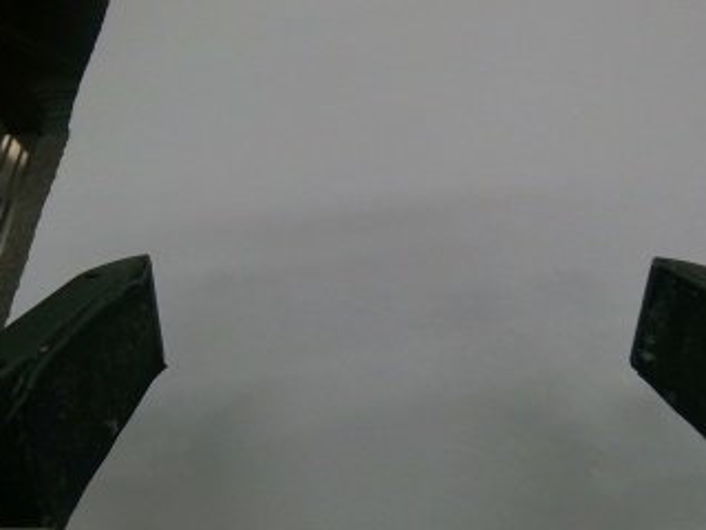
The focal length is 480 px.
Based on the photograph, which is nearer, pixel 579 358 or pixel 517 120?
pixel 579 358

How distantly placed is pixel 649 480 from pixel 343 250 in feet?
0.343

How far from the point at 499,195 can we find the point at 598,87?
7.7 centimetres

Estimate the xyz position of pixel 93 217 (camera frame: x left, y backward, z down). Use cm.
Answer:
(9.5, -17.3, -1.7)

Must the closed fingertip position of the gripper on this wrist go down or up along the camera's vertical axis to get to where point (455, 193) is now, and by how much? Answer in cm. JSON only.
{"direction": "up", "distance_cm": 3.2}

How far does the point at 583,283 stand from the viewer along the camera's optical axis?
0.149 meters

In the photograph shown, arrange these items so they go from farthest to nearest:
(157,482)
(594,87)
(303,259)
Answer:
1. (594,87)
2. (303,259)
3. (157,482)

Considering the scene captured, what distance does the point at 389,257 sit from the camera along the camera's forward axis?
0.158 metres

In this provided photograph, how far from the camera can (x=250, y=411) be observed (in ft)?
0.432

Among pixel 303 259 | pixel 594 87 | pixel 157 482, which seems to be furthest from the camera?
pixel 594 87

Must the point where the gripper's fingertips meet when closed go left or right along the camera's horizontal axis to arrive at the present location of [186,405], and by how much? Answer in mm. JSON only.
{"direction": "left", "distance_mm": 56}

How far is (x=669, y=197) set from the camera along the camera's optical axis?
0.165m

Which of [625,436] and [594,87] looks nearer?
[625,436]

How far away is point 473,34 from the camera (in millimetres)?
227

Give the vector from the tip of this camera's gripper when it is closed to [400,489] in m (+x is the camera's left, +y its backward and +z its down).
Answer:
(-0.003, -0.006, 0.049)

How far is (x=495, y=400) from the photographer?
0.130 metres

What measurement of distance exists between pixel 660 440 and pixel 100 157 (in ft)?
0.698

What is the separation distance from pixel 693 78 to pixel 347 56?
14.7 cm

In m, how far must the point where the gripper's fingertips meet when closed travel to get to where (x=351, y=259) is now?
0.047

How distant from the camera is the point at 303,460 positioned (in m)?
0.124

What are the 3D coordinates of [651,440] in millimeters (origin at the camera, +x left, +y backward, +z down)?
(-76, -122, 45)

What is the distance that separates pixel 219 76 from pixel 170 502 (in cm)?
17.8

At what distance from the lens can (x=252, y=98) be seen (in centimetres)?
20.8

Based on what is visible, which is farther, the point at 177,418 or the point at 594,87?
the point at 594,87

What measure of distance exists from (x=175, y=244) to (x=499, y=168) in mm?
120

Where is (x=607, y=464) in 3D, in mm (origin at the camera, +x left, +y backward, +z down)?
(-64, -120, 50)

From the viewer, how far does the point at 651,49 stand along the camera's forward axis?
8.31 inches
